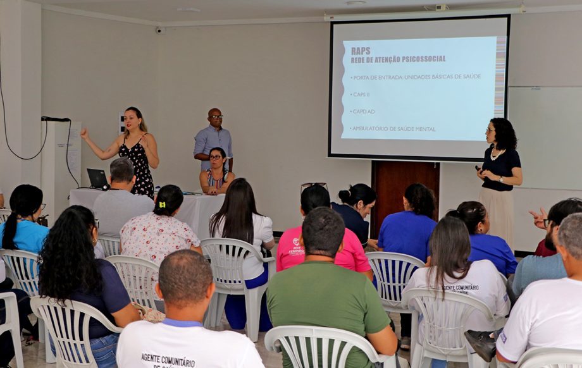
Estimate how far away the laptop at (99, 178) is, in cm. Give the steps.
Edge pixels: (90, 185), (110, 185)
Physical size ≈ 19.6 cm
Size in the image = 110 - 90 = 20 px
Focal length ≈ 620 px
Depth = focal length · physical size / size in the image = 620 · 19.6 / 20 = 607.6 cm
